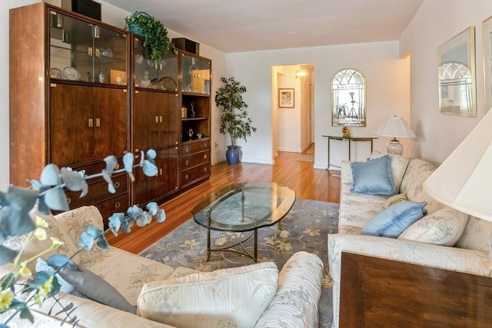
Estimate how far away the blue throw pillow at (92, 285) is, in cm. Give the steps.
Edges: (37, 260), (135, 313)
Actual span ≈ 37.6 cm
Span in the image = √((135 - 37)² + (313 - 260)²) = 111 px
Focal length ≈ 310 px
Distance from the camera = focal length · actual span / span in the image = 310 · 37.6 / 111 = 105.0 cm
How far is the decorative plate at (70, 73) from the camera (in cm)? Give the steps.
Edges: (62, 73), (79, 73)
Actual span ≈ 16.5 cm
Span in the image = 79 - 62 = 17 px
Distance from the camera = focal length · actual span / span in the image = 310 · 16.5 / 17 = 300.9 cm
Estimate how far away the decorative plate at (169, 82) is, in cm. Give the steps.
Edges: (159, 83), (177, 83)
Actual span ≈ 25.4 cm
Span in the image = 177 - 159 = 18 px
Distance from the camera = focal length · actual span / span in the image = 310 · 25.4 / 18 = 437.4 cm
